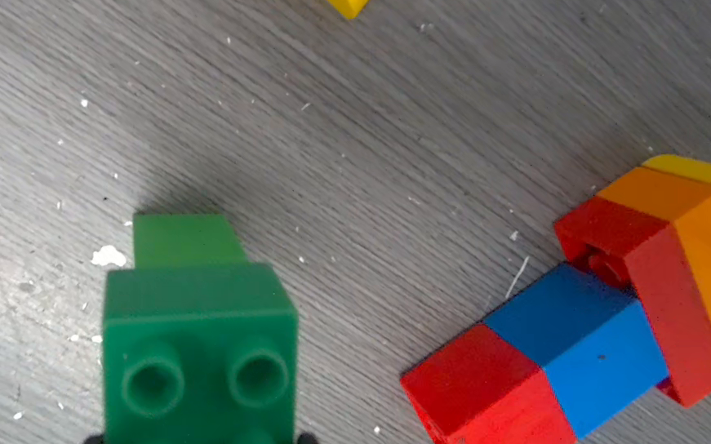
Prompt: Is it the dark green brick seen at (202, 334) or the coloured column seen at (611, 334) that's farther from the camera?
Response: The coloured column

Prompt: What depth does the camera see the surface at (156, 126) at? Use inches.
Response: 6.5 in

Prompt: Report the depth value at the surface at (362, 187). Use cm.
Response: 19.7 cm

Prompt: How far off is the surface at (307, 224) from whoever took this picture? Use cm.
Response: 19.4 cm

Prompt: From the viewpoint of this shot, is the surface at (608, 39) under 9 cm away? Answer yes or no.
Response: No

